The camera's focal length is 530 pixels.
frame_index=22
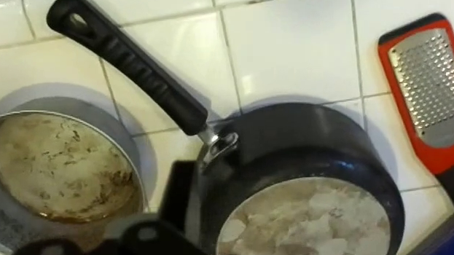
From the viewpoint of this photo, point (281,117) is 45.8 cm away.
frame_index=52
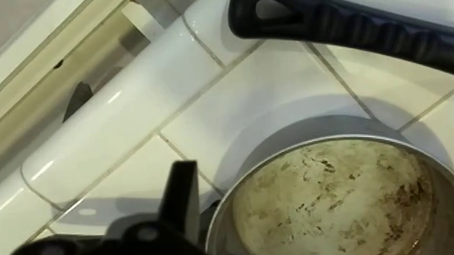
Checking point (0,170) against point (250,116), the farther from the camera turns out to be point (0,170).
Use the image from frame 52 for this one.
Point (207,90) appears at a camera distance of 33.7 cm.
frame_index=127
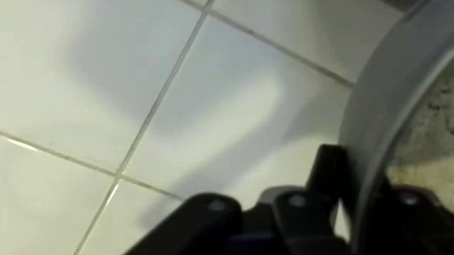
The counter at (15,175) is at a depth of 31.0 cm.
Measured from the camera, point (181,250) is 10.8 cm away.
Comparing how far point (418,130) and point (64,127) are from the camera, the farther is point (64,127).
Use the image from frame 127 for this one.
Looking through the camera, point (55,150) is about 30.5 cm away.
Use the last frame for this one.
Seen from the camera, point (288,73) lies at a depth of 29.9 cm.
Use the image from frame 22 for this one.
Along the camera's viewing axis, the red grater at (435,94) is 47.1 cm out.
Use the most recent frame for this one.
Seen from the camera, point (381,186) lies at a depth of 13.6 cm.
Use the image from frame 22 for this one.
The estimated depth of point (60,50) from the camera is 46.7 cm.
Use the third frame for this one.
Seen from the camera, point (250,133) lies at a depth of 31.5 cm.
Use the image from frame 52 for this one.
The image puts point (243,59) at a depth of 32.7 cm.
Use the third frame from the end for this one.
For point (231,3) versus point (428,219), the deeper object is point (428,219).
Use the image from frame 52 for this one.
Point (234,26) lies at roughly 29.5 cm from the camera.
